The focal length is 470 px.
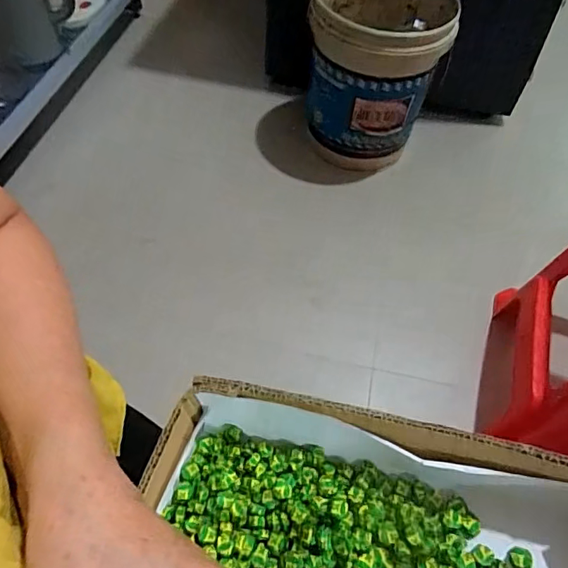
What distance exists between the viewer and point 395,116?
0.918m

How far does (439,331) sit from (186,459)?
63.6 centimetres

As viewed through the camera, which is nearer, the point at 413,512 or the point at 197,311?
the point at 413,512

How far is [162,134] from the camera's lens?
1198 millimetres

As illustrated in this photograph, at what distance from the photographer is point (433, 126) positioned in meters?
1.150

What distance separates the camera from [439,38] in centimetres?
80.0

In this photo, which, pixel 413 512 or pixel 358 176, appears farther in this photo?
pixel 358 176

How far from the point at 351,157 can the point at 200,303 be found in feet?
1.472

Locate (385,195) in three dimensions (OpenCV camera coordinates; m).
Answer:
(0.221, -0.193, 1.028)

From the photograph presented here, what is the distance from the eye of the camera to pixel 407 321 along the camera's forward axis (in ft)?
2.910

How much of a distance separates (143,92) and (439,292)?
2.931ft

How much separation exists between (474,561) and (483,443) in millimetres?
76

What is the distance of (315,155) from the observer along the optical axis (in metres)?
1.050

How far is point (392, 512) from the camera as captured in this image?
30.3 centimetres

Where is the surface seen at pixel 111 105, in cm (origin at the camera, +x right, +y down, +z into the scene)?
(-44.9, -46.3, 121.9)

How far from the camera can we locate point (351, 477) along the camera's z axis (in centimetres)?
32.2

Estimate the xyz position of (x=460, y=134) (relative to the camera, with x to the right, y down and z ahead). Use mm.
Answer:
(433, -369, 1157)

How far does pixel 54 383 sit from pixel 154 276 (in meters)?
0.720

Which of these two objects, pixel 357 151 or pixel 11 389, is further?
pixel 357 151

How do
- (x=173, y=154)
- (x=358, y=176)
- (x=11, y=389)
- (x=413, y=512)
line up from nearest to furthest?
(x=11, y=389), (x=413, y=512), (x=358, y=176), (x=173, y=154)

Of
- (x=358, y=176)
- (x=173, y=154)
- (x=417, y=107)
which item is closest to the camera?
(x=417, y=107)

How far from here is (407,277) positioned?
3.076ft

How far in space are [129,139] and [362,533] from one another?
3.745ft
